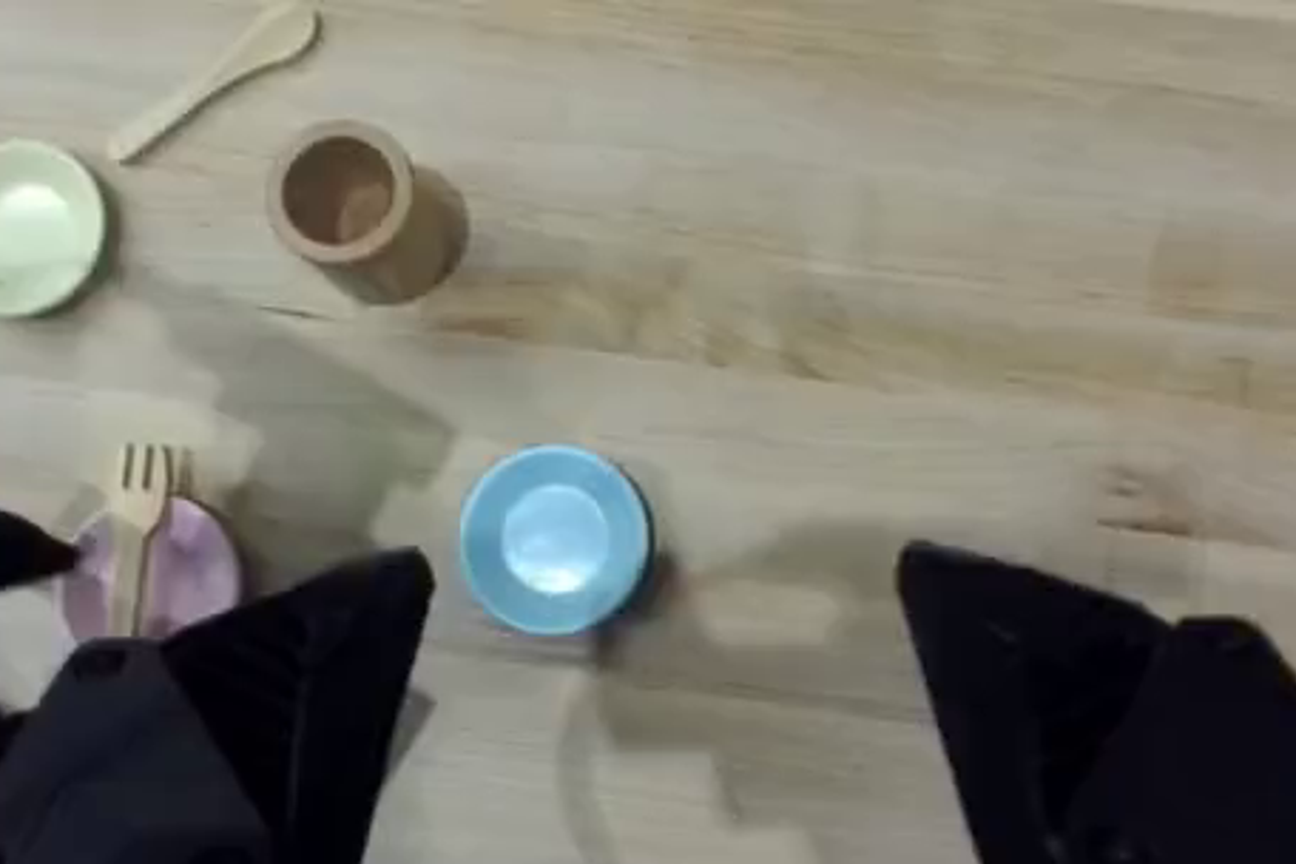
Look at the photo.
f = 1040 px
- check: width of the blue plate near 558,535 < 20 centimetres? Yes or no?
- Yes.
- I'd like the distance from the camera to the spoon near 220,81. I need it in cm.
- Roughly 46.5 centimetres.
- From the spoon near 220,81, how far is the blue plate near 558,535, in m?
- It's about 0.257 metres.
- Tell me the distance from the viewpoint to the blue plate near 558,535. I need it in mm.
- Depth: 432 millimetres.
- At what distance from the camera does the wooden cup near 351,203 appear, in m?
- Around 0.429 metres.
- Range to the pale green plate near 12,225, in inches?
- Roughly 18.1 inches from the viewpoint.
